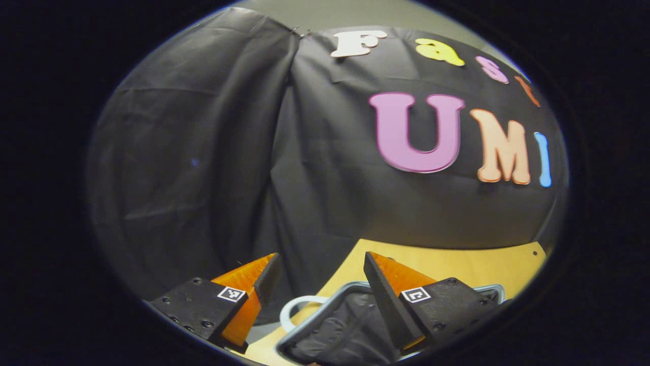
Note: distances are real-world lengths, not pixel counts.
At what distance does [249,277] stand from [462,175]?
605 millimetres

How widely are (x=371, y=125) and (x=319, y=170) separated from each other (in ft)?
0.910

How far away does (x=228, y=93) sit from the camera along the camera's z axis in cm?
42.2

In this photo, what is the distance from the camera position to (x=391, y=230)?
56.2 centimetres

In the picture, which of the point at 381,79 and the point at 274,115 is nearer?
the point at 381,79

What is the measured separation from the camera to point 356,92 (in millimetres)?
498

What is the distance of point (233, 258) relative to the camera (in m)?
0.530

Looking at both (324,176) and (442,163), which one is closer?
(442,163)

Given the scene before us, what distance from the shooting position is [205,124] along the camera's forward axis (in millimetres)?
391

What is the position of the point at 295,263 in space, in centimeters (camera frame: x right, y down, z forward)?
(-15.3, 46.0, 76.3)

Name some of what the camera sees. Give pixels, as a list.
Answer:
- open suitcase (335, 325)
- light wooden table (457, 264)

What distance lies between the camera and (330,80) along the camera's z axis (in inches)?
20.65

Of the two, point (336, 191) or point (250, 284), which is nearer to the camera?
point (250, 284)

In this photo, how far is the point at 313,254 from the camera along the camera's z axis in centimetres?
73.4

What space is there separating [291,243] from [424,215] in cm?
59.8

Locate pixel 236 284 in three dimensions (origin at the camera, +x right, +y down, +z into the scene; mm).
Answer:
(-56, 72, 75)

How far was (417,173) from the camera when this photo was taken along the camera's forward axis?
46.9 cm

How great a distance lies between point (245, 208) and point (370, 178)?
0.489 meters
